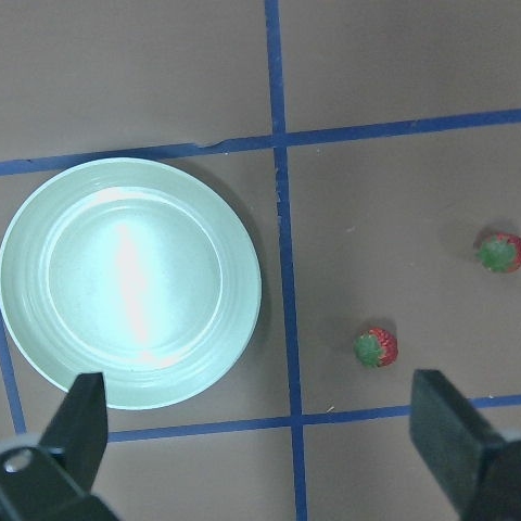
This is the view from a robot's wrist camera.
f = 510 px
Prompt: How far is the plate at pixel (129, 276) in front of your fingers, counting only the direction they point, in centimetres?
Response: Approximately 23.9 cm

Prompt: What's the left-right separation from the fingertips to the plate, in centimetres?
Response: 8.9 cm left

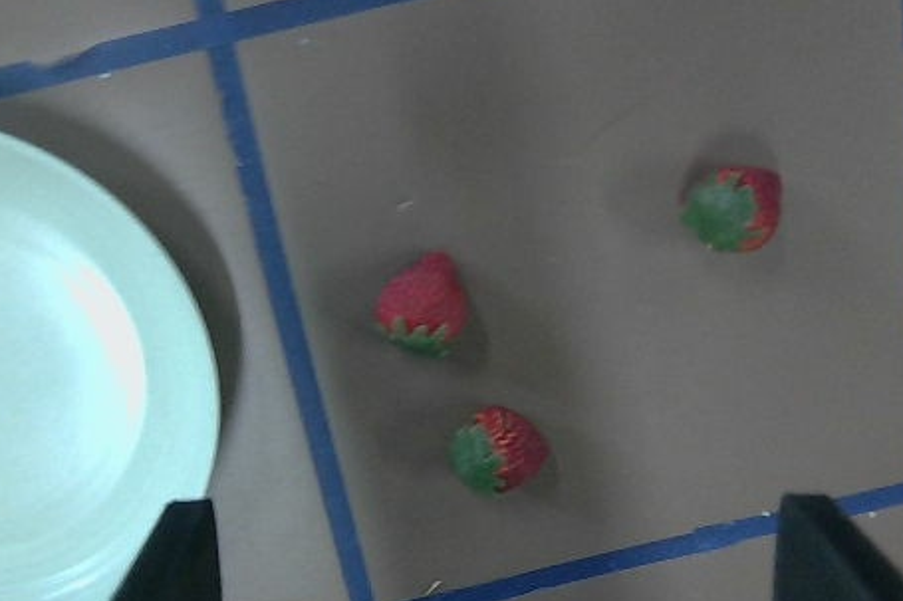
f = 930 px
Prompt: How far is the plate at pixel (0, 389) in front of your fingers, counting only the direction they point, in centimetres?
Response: Approximately 17.0 cm

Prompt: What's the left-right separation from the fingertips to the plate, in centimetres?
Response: 17.0 cm left

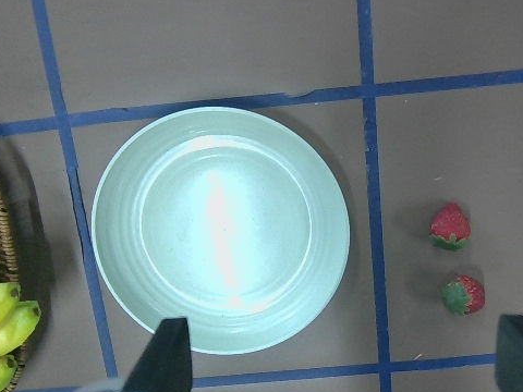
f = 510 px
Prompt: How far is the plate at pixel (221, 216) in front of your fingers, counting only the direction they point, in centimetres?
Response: Approximately 24.7 cm

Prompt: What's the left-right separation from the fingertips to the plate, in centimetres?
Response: 8.4 cm left

